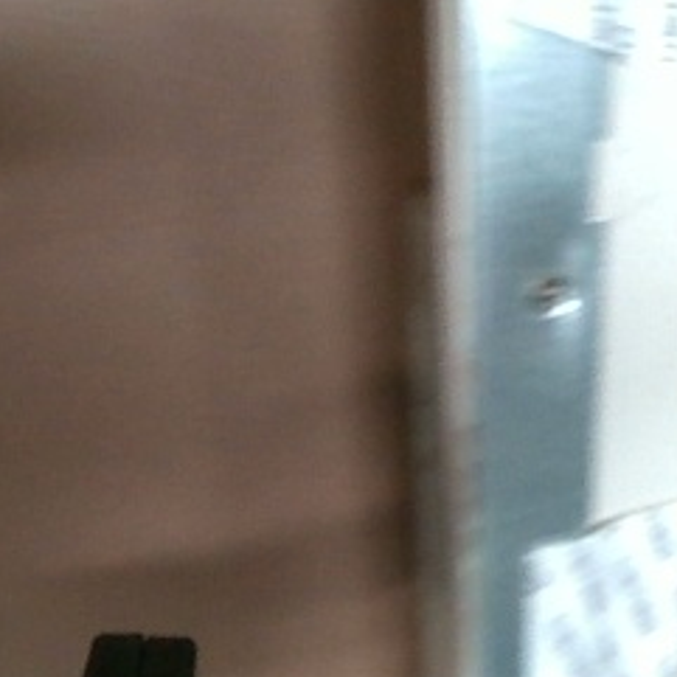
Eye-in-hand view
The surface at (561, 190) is 3.5 cm above the table.
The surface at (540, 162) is 3.6 cm above the table.
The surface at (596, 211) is 3.5 cm above the table.
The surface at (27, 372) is 0.0 cm above the table.
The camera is 16.1 cm above the table.
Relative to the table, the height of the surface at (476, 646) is 3.5 cm.
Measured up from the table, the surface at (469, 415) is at 3.5 cm.
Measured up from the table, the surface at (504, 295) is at 3.6 cm.
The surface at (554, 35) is 3.6 cm above the table.
